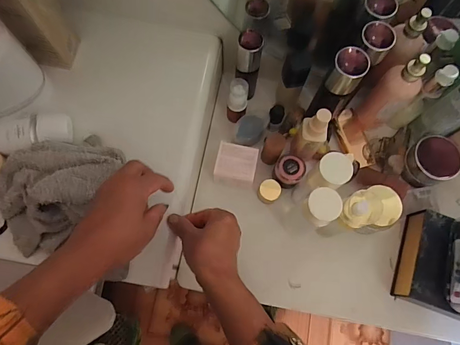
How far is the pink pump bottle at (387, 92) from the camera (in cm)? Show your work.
Opposite edges: (354, 115), (429, 62)
Physical size ≈ 14.1 cm
Apparent size = √((429 - 354)² + (115 - 62)²) = 92 px
Focal length ≈ 340 px
Depth = focal length · physical size / apparent size = 340 · 14.1 / 92 = 52.1 cm
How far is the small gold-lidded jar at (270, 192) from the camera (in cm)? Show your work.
Opposite edges: (269, 178), (269, 203)
Physical size ≈ 4.0 cm
Apparent size = 203 - 178 = 25 px
Depth = focal length · physical size / apparent size = 340 · 4.0 / 25 = 54.4 cm
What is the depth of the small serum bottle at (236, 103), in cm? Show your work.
Opposite edges: (239, 78), (234, 123)
Physical size ≈ 7.4 cm
Apparent size = √((239 - 234)² + (123 - 78)²) = 45 px
Depth = focal length · physical size / apparent size = 340 · 7.4 / 45 = 55.9 cm
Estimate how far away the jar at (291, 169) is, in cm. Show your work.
Opposite edges: (300, 159), (282, 187)
Physical size ≈ 5.4 cm
Apparent size = √((300 - 282)² + (187 - 159)²) = 33 px
Depth = focal length · physical size / apparent size = 340 · 5.4 / 33 = 55.6 cm
